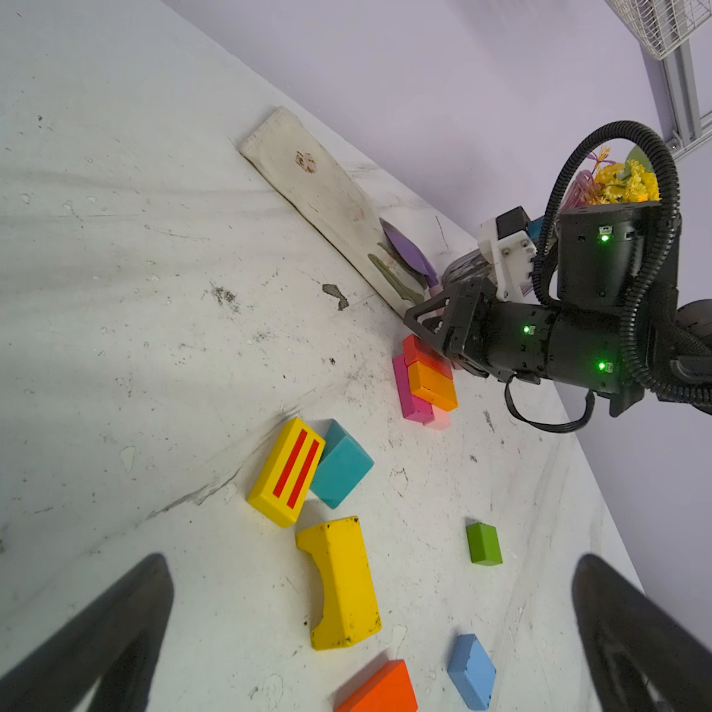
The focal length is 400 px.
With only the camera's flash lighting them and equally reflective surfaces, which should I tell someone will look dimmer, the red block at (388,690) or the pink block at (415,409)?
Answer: The pink block
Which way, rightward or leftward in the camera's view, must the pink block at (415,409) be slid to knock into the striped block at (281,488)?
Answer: Leftward
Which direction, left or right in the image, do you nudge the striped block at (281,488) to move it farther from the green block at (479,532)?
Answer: Left
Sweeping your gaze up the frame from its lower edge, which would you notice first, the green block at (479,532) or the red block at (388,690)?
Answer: The red block
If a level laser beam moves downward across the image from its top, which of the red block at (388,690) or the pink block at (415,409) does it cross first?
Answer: The pink block
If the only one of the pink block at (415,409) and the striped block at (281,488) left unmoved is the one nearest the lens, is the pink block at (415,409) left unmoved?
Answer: No
